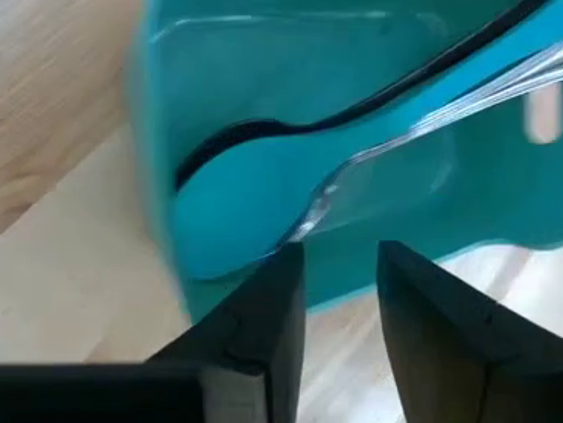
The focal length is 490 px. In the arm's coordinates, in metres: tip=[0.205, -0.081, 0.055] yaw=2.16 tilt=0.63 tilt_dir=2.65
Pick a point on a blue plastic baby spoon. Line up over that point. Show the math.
Blue plastic baby spoon: at (254, 197)
Where the gripper would land: (250, 231)
Error right in the picture ≈ 0.002 m
Error up in the picture ≈ 0.010 m
Picture right, in the arm's axes = (cos(yaw), sin(yaw)) = (cos(2.16), sin(2.16)) = (-0.556, 0.831)
Picture up, in the arm's axes = (-sin(yaw), cos(yaw)) = (-0.831, -0.556)
Move = error right × picture right + error up × picture up = 0.002 × (-0.556, 0.831) + 0.010 × (-0.831, -0.556) = (-0.009, -0.004) m
Goal = tip + move = (0.205, -0.081) + (-0.009, -0.004) = (0.196, -0.085) m
Length of the move = √((-0.009)² + (-0.004)²) = 0.010 m
Already lined up (within 0.02 m)? 0.010 < 0.02, so yes
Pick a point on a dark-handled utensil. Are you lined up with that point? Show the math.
Dark-handled utensil: at (470, 44)
Where the gripper would land: (250, 231)
Error right in the picture ≈ 0.066 m
Error up in the picture ≈ 0.058 m
Picture right, in the arm's axes = (cos(yaw), sin(yaw)) = (cos(2.16), sin(2.16)) = (-0.556, 0.831)
Picture up, in the arm's axes = (-sin(yaw), cos(yaw)) = (-0.831, -0.556)
Move = error right × picture right + error up × picture up = 0.066 × (-0.556, 0.831) + 0.058 × (-0.831, -0.556) = (-0.085, 0.023) m
Goal = tip + move = (0.205, -0.081) + (-0.085, 0.023) = (0.120, -0.058) m
Length of the move = √((-0.085)² + 0.023²) = 0.088 m
Lined up (within 0.02 m)? 0.088 ≥ 0.02, so no
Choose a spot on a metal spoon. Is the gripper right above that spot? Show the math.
Metal spoon: at (550, 66)
Where the gripper would land: (250, 231)
Error right in the picture ≈ 0.090 m
Error up in the picture ≈ 0.052 m
Picture right, in the arm's axes = (cos(yaw), sin(yaw)) = (cos(2.16), sin(2.16)) = (-0.556, 0.831)
Picture up, in the arm's axes = (-sin(yaw), cos(yaw)) = (-0.831, -0.556)
Move = error right × picture right + error up × picture up = 0.090 × (-0.556, 0.831) + 0.052 × (-0.831, -0.556) = (-0.093, 0.046) m
Goal = tip + move = (0.205, -0.081) + (-0.093, 0.046) = (0.112, -0.035) m
Length of the move = √((-0.093)² + 0.046²) = 0.104 m
Lined up (within 0.02 m)? 0.104 ≥ 0.02, so no
